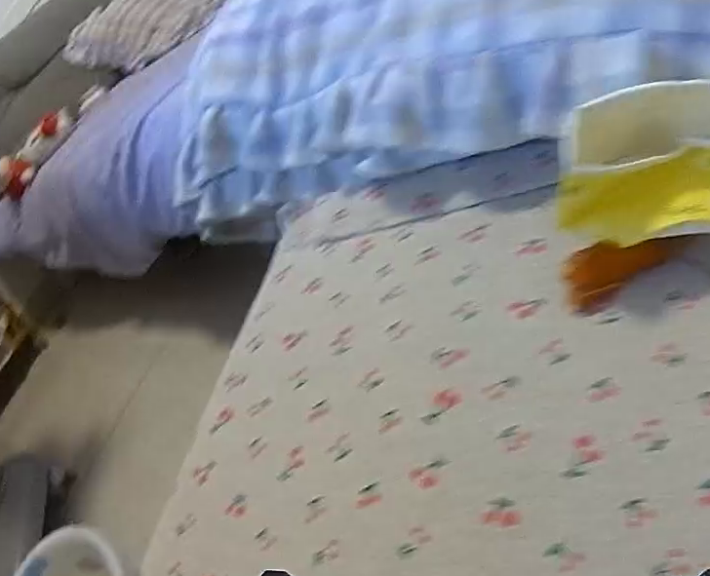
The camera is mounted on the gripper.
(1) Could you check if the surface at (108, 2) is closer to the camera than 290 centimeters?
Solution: Yes
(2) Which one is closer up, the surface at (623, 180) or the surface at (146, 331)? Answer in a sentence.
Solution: That would be the surface at (623, 180).
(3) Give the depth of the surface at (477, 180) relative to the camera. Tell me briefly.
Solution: Approximately 38.1 centimeters.
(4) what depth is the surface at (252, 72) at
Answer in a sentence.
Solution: It's roughly 48.5 centimeters from the lens.
